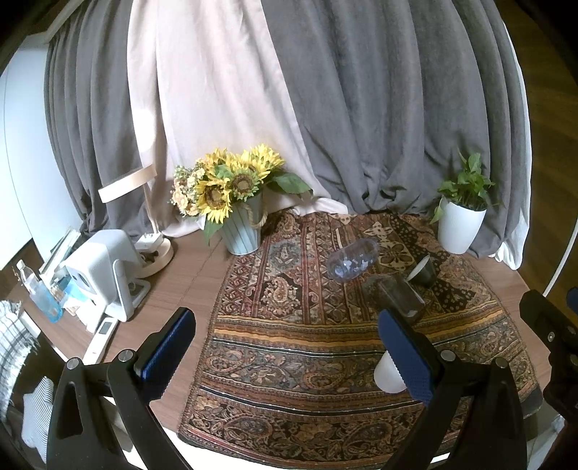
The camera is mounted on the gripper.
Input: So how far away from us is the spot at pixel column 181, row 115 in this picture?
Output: I'd say 50.0 cm.
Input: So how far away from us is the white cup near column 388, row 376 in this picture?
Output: I'd say 24.6 cm.
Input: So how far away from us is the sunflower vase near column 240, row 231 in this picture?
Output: I'd say 54.4 cm.
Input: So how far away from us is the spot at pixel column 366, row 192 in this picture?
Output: I'd say 59.8 cm.
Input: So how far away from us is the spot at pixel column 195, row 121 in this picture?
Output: I'd say 51.1 cm.
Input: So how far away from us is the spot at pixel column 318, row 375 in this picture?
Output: I'd say 30.6 cm.
